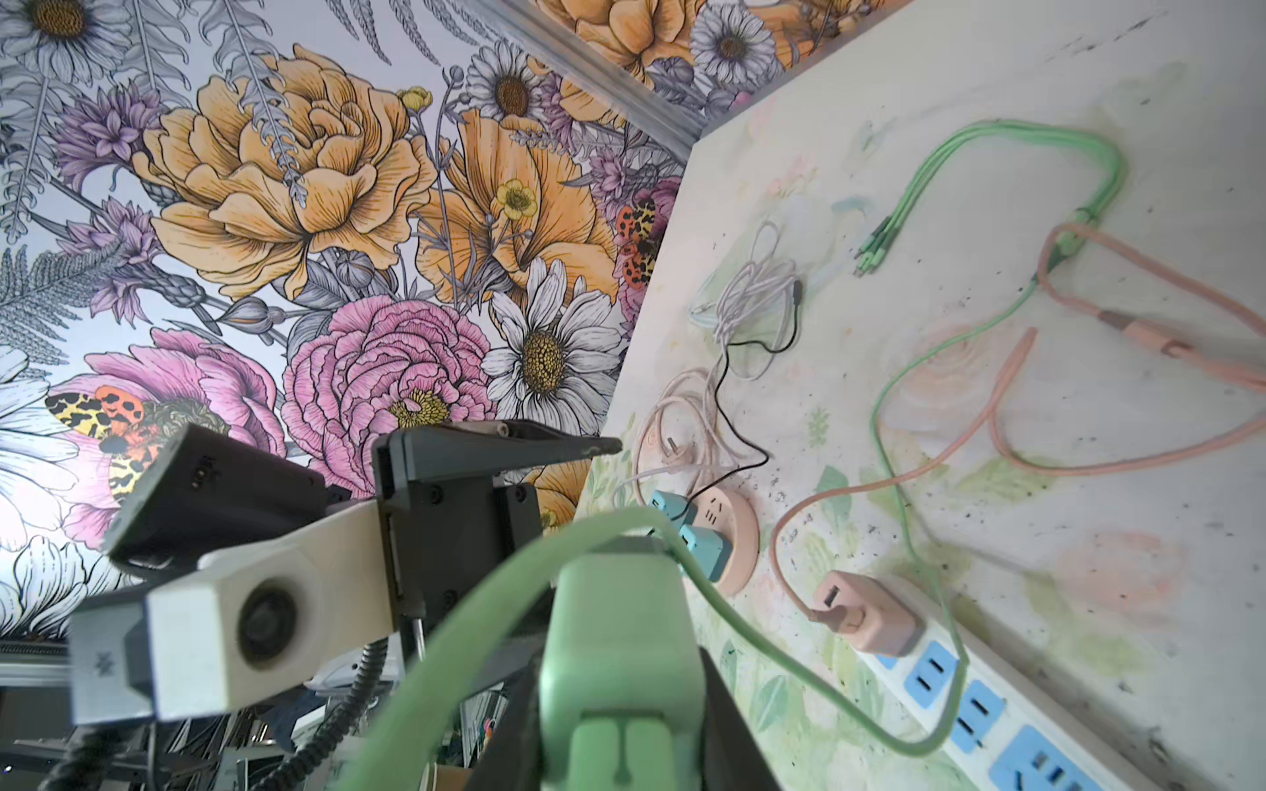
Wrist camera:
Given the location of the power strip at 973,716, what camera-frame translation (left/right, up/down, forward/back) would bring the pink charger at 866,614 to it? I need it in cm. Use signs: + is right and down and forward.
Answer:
+4.8, +4.3, -1.5
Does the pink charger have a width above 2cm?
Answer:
yes
